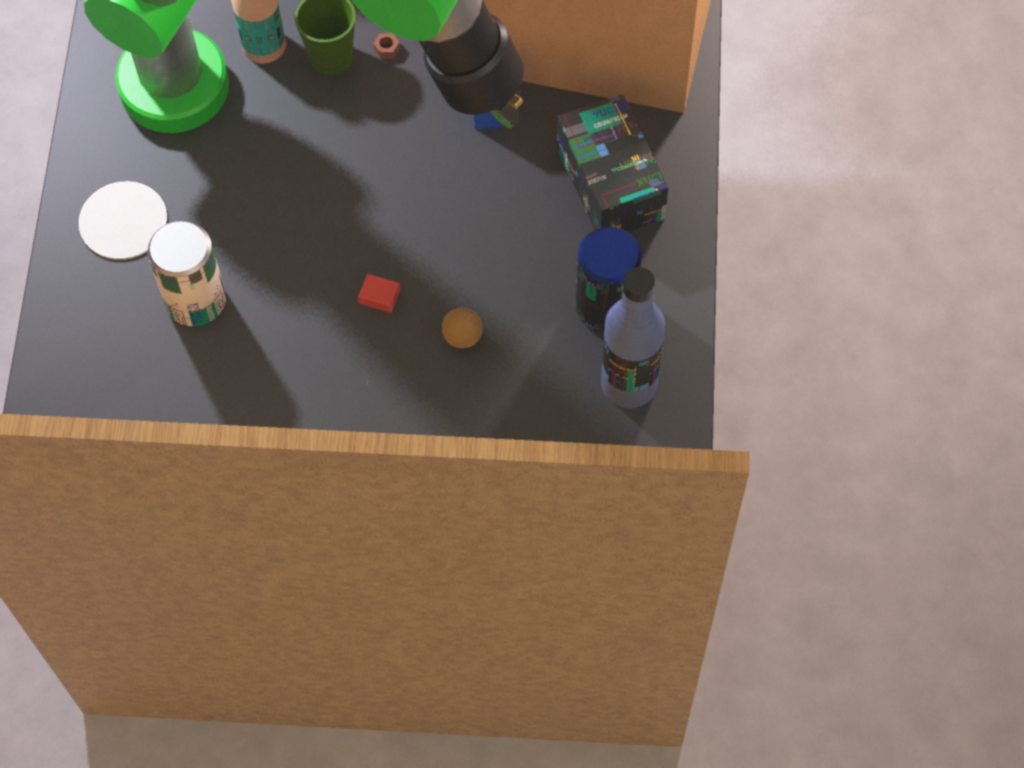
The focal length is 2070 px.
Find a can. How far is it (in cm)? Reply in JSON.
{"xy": [603, 273], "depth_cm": 211.8}
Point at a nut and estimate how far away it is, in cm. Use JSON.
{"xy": [386, 40], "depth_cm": 237.9}
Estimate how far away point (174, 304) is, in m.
2.19
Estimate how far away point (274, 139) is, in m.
2.33
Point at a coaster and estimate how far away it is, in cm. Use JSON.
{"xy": [121, 220], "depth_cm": 228.5}
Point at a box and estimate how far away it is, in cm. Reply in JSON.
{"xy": [611, 165], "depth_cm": 223.2}
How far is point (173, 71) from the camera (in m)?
2.27
